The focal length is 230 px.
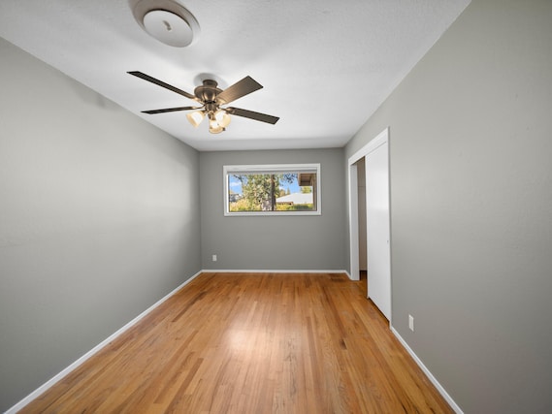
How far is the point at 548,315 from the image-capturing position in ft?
2.90

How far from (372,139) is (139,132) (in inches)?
111

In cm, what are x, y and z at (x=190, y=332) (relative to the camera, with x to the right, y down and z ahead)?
(-88, 130, 236)

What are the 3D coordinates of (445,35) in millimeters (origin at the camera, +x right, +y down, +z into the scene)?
(1076, -1087, 1429)

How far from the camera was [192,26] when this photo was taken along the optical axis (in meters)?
1.33

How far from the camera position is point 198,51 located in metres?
1.60

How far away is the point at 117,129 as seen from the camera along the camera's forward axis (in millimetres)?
2387

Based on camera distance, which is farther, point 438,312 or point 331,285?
point 331,285

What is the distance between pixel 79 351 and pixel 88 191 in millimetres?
1352

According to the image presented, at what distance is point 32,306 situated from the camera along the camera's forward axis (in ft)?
5.20

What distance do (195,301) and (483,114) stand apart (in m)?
3.44

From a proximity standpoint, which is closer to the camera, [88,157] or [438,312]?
[438,312]

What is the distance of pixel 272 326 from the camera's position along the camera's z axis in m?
2.44

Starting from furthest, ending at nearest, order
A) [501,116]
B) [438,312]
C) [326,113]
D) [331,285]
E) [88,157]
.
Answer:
[331,285], [326,113], [88,157], [438,312], [501,116]

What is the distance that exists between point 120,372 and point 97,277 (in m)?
0.84

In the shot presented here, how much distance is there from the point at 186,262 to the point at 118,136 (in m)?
2.26

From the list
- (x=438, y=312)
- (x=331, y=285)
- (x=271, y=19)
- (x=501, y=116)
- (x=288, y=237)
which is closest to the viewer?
(x=501, y=116)

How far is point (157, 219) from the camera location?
3087 mm

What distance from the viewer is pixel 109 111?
2.28 meters

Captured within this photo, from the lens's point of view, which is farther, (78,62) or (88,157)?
(88,157)

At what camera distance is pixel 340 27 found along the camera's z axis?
4.56 ft

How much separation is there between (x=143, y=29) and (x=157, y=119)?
160cm

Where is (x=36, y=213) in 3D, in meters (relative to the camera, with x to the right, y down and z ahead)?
(-1.69, 0.05, 1.61)
